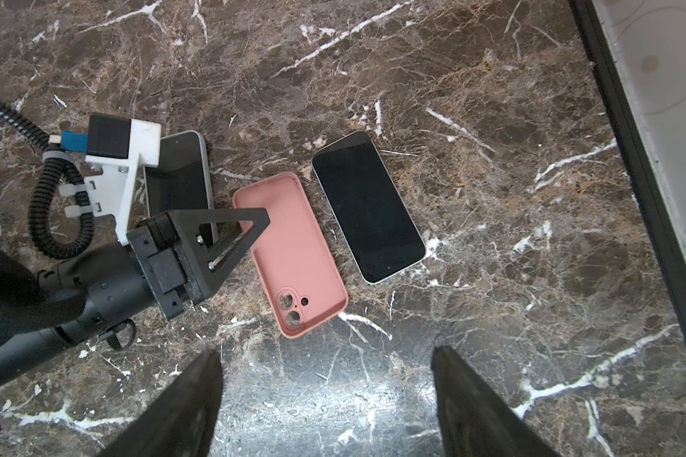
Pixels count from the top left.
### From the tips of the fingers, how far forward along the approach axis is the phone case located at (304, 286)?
169 millimetres

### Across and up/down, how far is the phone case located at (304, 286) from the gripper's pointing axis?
26 millimetres left, then 121 millimetres down

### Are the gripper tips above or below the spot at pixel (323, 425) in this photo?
above

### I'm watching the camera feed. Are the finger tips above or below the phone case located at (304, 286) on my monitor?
below

